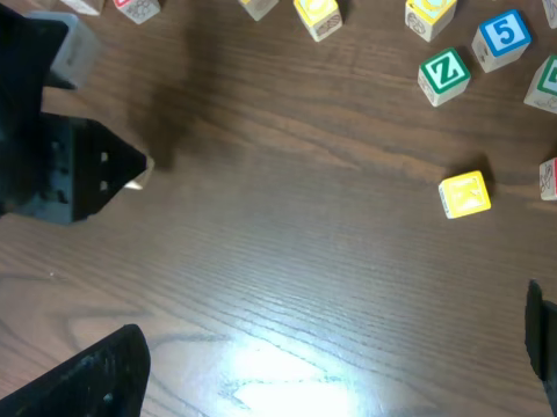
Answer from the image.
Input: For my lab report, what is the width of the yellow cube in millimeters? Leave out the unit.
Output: 34
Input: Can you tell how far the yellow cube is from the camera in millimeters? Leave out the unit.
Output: 287
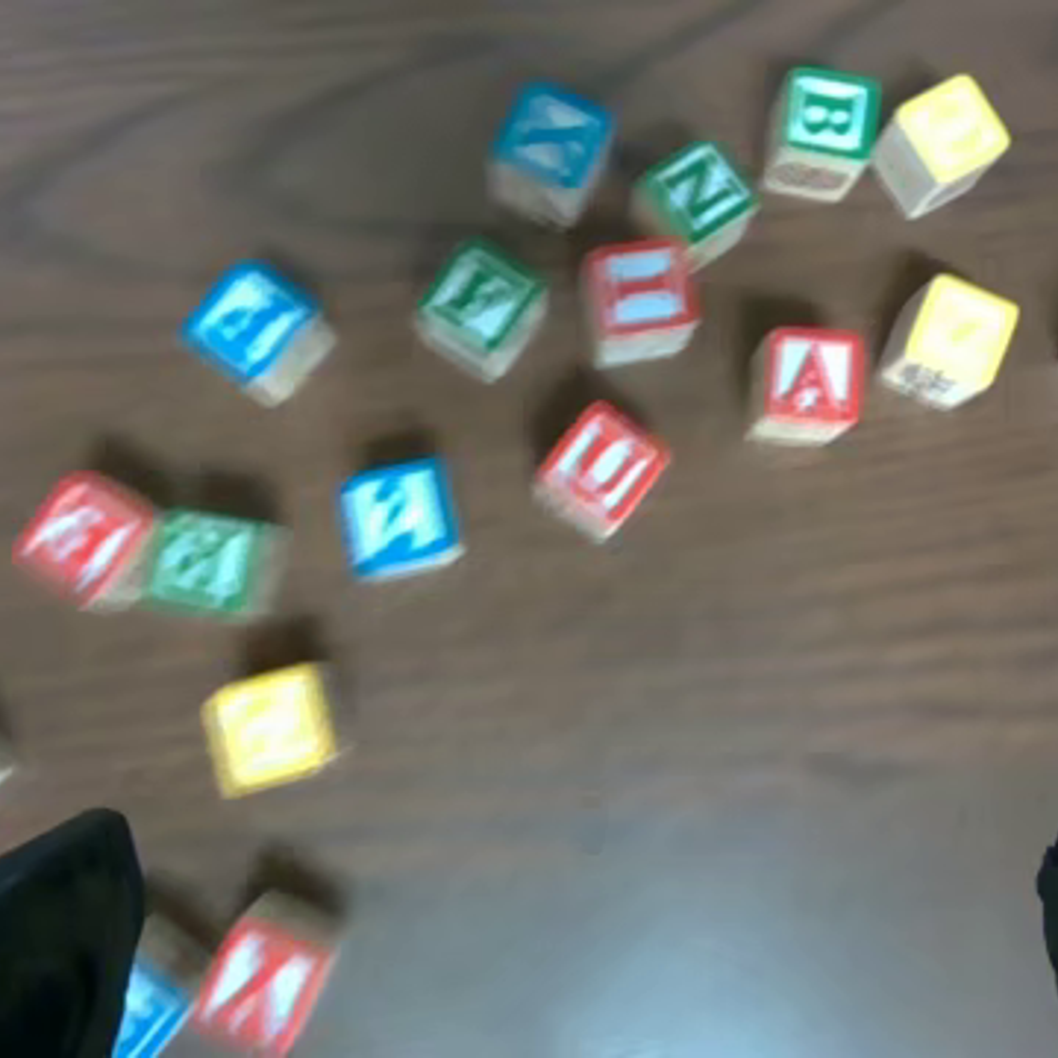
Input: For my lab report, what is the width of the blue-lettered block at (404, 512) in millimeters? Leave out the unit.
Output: 33
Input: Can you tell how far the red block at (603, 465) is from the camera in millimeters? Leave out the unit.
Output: 298
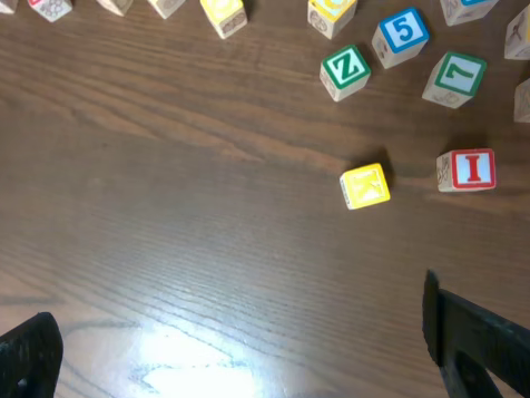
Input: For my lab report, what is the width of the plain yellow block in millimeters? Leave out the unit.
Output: 35
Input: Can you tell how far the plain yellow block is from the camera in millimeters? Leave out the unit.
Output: 286
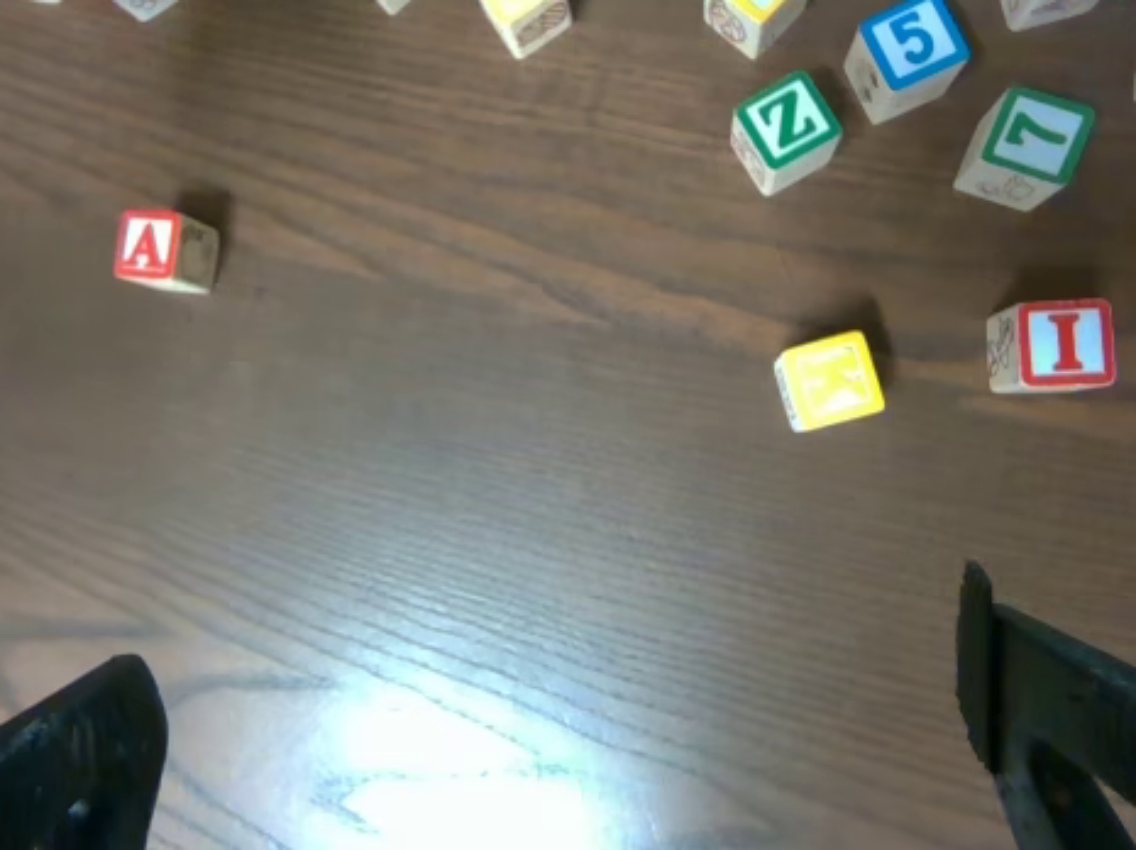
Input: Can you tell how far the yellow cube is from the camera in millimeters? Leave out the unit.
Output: 287
